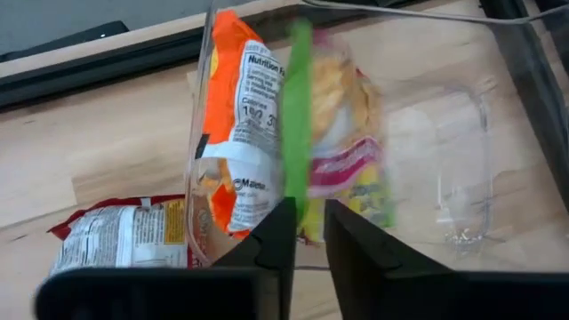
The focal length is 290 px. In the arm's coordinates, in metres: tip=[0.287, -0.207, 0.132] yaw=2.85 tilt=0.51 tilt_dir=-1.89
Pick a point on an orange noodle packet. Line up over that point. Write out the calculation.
Orange noodle packet: at (240, 133)
Going straight down, the gripper lands at: (294, 207)
Offset right in the image ≈ -0.032 m
Offset up in the image ≈ 0.035 m
Image right, in the arm's axes = (cos(yaw), sin(yaw)) = (cos(2.85), sin(2.85)) = (-0.958, 0.287)
Image up, in the arm's axes = (-sin(yaw), cos(yaw)) = (-0.287, -0.958)
Move = offset right * image right + offset up * image up = -0.032 * (-0.958, 0.287) + 0.035 * (-0.287, -0.958) = (0.021, -0.043) m
Goal = tip + move = (0.287, -0.207) + (0.021, -0.043) = (0.308, -0.250) m
Distance to move = sqrt(0.021^2 + (-0.043)^2) = 0.048 m
Lined up to begin with (within 0.02 m)? 0.048 >= 0.02, so no
